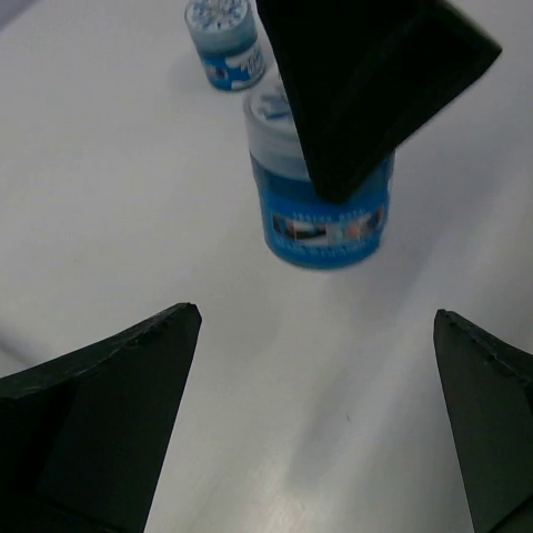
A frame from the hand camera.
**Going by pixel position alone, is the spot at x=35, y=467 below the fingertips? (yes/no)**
Yes.

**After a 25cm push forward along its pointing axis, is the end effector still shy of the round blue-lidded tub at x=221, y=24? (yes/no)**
yes

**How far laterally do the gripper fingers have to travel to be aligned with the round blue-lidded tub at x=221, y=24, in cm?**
9.7cm left, roughly.

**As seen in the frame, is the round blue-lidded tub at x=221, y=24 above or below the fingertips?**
In the frame, the round blue-lidded tub at x=221, y=24 is above the fingertips.

